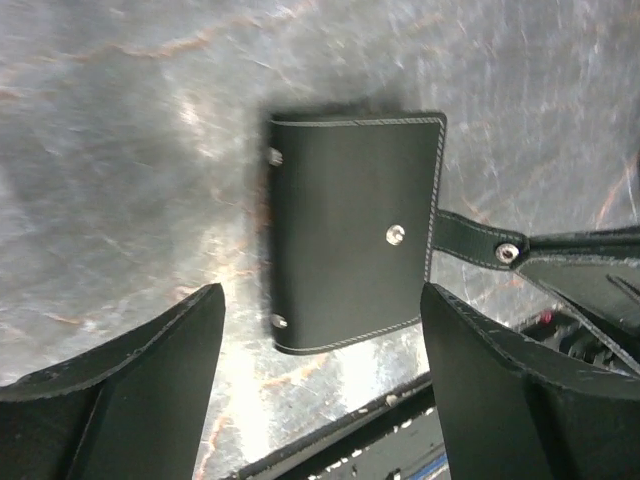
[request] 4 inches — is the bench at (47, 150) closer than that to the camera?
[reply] no
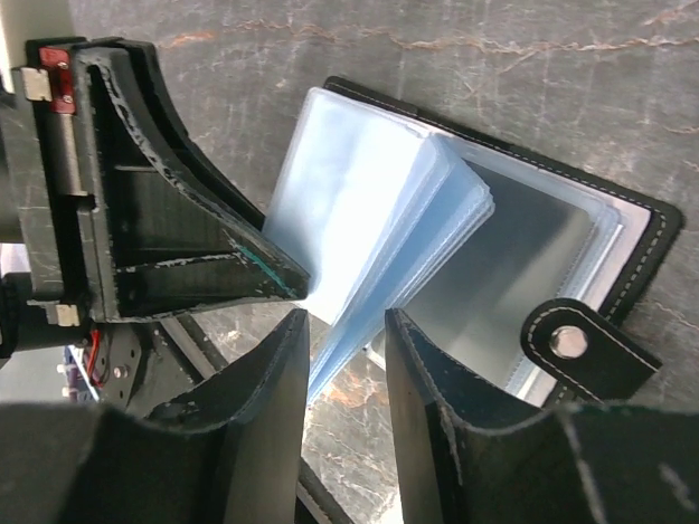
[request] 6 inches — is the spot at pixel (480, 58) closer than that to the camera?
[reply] no
